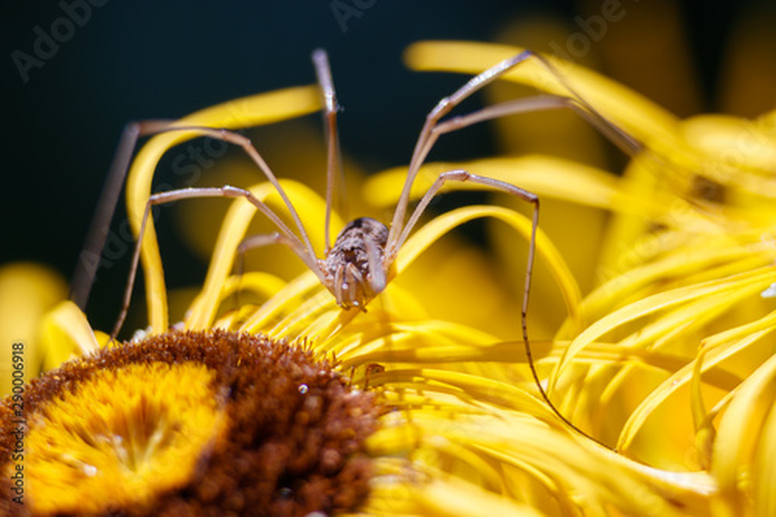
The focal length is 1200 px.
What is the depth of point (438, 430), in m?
0.057
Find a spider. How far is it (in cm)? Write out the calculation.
Location: (360, 236)
Edge pixels: (90, 236), (635, 148)
Size in pixels = sqrt((635 - 90)^2 + (236 - 148)^2) = 552 px
Actual size ≈ 3.4 cm
Distance = focal length * actual size / size in pixels = 1200 * 3.4 / 552 = 7.4 cm
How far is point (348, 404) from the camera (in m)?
0.058
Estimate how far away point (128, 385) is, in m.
0.058
